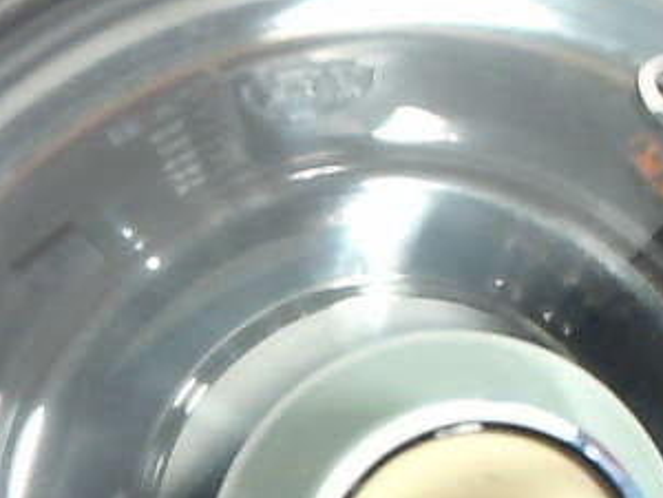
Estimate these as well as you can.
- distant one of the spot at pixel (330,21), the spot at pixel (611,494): the spot at pixel (330,21)
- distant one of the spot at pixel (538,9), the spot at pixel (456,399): the spot at pixel (538,9)
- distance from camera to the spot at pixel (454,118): 20.3cm
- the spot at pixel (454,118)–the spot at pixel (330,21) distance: 3.0cm
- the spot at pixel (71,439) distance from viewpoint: 22.2cm
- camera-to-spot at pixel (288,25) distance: 20.0cm
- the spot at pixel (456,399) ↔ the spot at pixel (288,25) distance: 9.4cm
